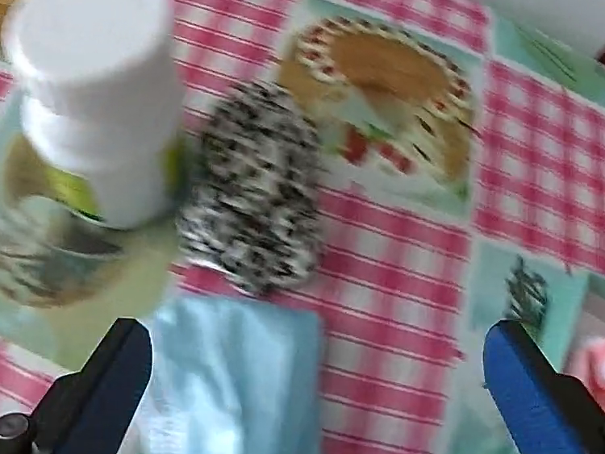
measured depth of the white-capped plastic bottle: 12.2 centimetres
the black-and-white spotted fabric scrunchie width, estimated: 5.2 centimetres
more remote of the black-and-white spotted fabric scrunchie and the pink-checked tablecloth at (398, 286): The pink-checked tablecloth
Euclidean distance the black-and-white spotted fabric scrunchie at (256, 197) to the white-capped plastic bottle at (99, 93): 7.6 centimetres
the pale blue pleated face mask z distance from camera: 15.9 centimetres
